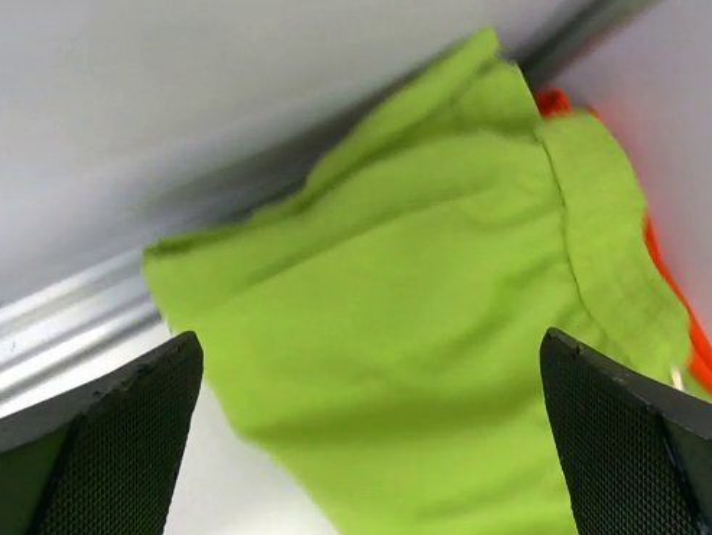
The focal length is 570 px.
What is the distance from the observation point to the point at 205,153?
25.3cm

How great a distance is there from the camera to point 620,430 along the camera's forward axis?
0.104m

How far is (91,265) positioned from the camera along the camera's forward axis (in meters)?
0.313

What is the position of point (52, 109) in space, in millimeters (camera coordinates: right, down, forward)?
(-85, -45, 167)

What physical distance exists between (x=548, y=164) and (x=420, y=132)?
0.234 feet

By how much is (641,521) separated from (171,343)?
106 millimetres

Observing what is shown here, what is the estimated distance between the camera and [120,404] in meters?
0.108

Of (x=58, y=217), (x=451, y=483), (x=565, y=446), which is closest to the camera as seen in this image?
(x=565, y=446)

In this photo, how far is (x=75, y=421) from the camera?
0.094 metres

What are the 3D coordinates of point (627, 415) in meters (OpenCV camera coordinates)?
(0.049, 0.026, 0.101)

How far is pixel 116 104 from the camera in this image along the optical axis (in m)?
0.179

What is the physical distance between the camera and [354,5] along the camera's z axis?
0.192 meters

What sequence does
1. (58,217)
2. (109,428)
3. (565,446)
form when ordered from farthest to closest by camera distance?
(58,217), (565,446), (109,428)

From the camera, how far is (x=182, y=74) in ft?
0.597

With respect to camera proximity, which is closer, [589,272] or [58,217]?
[58,217]

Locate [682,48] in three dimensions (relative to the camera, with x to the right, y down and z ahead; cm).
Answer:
(18.2, -12.2, 31.1)

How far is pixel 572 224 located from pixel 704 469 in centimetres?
25.5

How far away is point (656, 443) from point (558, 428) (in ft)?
0.169

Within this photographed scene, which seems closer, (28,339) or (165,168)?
(165,168)

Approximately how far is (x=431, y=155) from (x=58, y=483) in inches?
9.46

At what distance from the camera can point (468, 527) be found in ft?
0.994

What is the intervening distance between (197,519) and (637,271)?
0.291 metres
